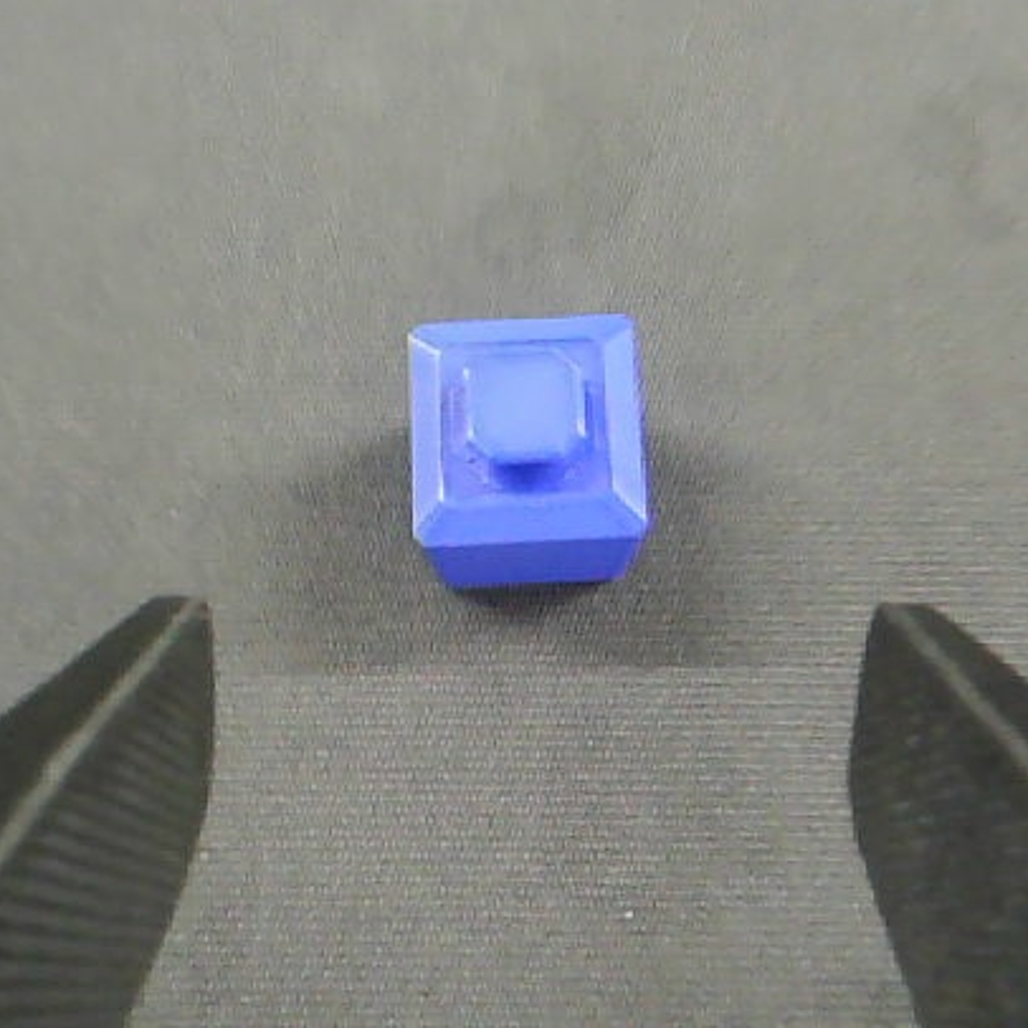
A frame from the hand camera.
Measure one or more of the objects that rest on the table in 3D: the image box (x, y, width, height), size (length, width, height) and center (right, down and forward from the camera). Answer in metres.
blue plastic block: [410, 314, 238, 273], [0.049, 0.046, 0.086], [0.003, -0.011, 0.280] m

